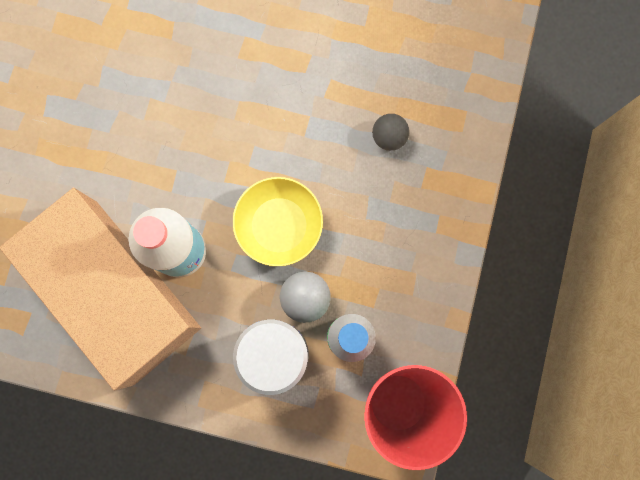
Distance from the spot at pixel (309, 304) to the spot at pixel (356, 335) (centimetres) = 7.4
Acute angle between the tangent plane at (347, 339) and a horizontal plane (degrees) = 0
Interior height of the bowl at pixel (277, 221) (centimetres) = 2.9
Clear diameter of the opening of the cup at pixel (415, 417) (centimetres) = 9.0
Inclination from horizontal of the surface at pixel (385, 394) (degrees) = 0
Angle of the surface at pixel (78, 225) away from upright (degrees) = 90
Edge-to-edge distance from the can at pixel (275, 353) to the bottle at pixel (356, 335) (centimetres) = 2.3
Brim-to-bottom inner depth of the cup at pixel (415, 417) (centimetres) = 14.2
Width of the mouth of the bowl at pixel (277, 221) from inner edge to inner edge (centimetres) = 9.7
